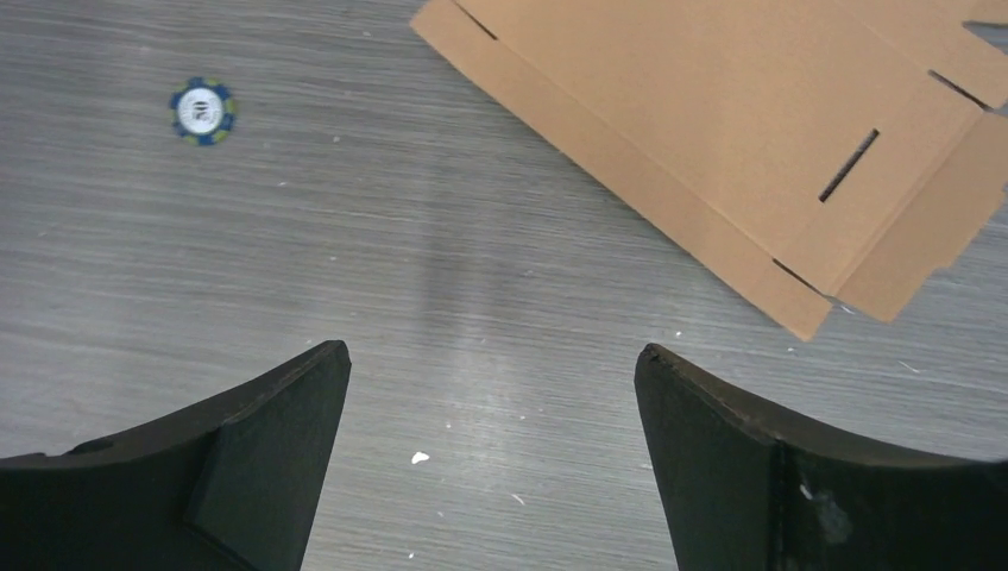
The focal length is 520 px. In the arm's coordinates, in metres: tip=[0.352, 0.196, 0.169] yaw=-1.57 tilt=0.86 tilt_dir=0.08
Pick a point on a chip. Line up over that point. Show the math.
Chip: pixel (202, 110)
Spot straight below the gripper: (513, 319)
Offset right in the picture ≈ -0.187 m
Offset up in the picture ≈ 0.125 m
Picture right, in the arm's axes = (cos(yaw), sin(yaw)) = (cos(-1.57), sin(-1.57)) = (0.001, -1.000)
Picture up, in the arm's axes = (-sin(yaw), cos(yaw)) = (1.000, 0.001)
Move = offset right × picture right + offset up × picture up = -0.187 × (0.001, -1.000) + 0.125 × (1.000, 0.001) = (0.125, 0.187) m
Target = tip + move = (0.352, 0.196) + (0.125, 0.187) = (0.477, 0.383) m
Length of the move = √(0.125² + 0.187²) = 0.225 m
Lined up before the move (within 0.02 m)? 0.225 ≥ 0.02, so no
